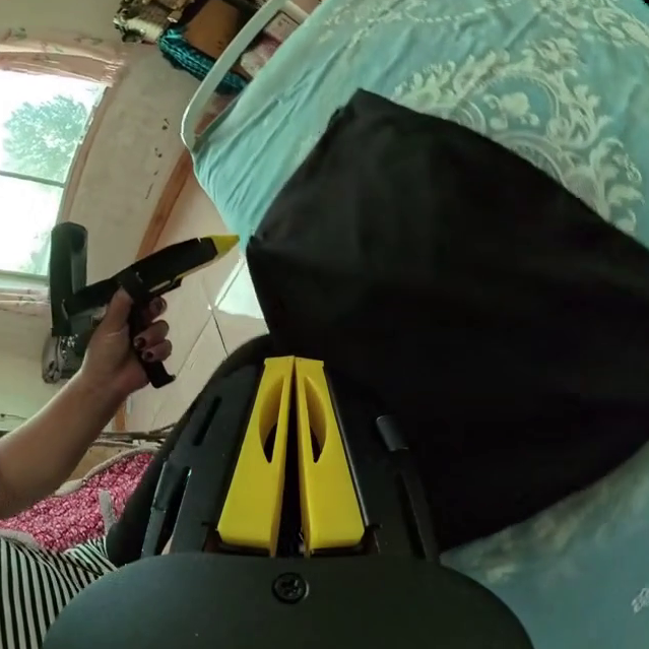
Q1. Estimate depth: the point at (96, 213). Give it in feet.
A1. about 8.1 ft

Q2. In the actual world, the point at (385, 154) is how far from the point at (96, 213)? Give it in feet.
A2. about 11.9 ft

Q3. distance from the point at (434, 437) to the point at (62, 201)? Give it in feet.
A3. about 12.6 ft

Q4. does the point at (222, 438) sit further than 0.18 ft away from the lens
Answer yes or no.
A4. yes

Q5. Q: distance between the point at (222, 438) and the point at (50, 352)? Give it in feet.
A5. about 15.2 ft

